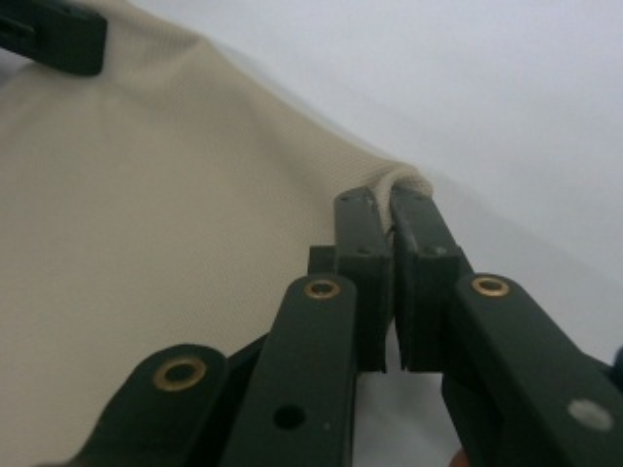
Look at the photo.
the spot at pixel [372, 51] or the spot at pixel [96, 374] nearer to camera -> The spot at pixel [96, 374], by the look of it.
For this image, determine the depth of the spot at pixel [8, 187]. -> 7.2 in or so.
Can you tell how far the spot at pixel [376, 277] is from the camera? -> About 3.1 in.
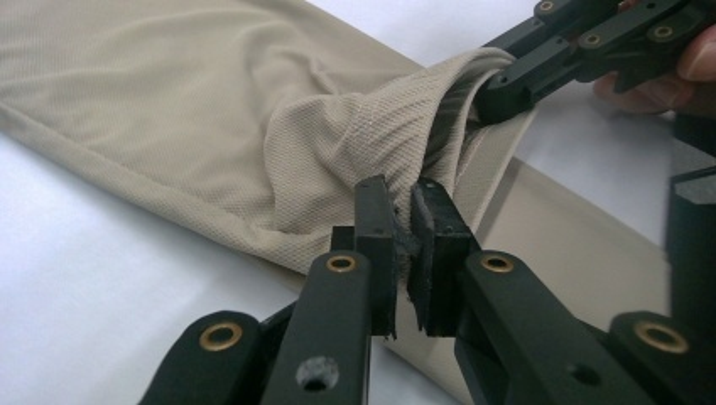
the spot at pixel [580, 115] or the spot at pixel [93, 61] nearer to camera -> The spot at pixel [93, 61], by the look of it.
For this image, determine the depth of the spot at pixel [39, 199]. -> 6.0 in or so.
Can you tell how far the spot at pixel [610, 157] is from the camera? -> About 8.4 in.
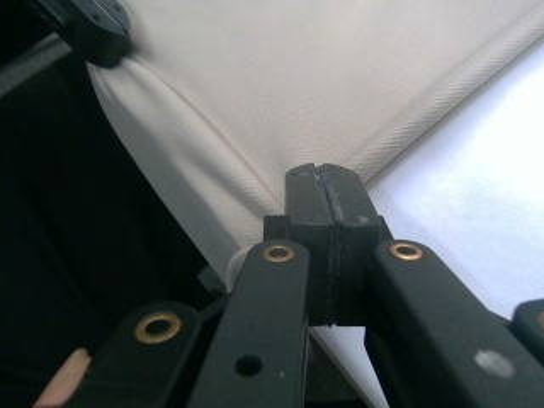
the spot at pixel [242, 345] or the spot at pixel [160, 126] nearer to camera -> The spot at pixel [242, 345], by the look of it.
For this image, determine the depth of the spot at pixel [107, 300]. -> 10.5 in or so.
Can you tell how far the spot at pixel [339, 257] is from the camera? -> About 3.2 in.
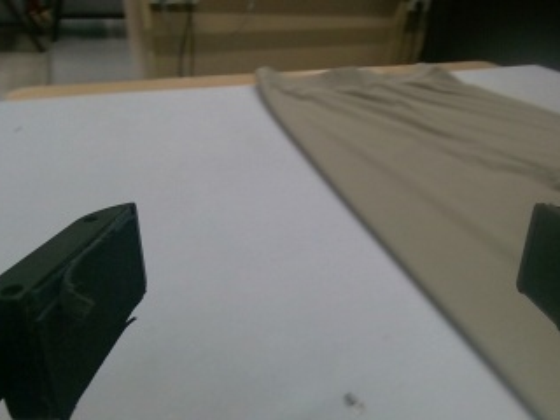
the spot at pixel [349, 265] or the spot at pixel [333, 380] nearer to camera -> The spot at pixel [333, 380], by the look of it.
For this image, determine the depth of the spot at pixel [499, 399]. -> 5.8 in or so.
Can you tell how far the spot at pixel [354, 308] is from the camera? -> About 7.1 in.
